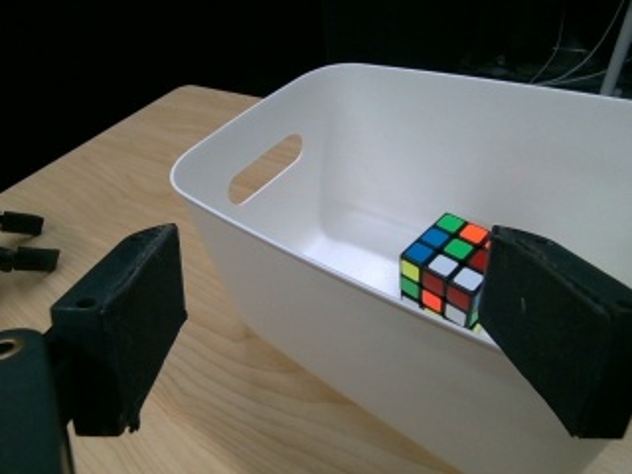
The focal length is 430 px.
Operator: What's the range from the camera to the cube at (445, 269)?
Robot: It's roughly 28 centimetres from the lens.
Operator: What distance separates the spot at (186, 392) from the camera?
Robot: It's roughly 31 centimetres from the lens.
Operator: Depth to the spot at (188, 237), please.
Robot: Maybe 44 centimetres.
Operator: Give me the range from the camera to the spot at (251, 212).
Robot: 33 centimetres, roughly.
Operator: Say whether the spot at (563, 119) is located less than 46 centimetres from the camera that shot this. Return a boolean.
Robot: True
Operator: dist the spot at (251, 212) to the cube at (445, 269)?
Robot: Best guess: 15 centimetres.
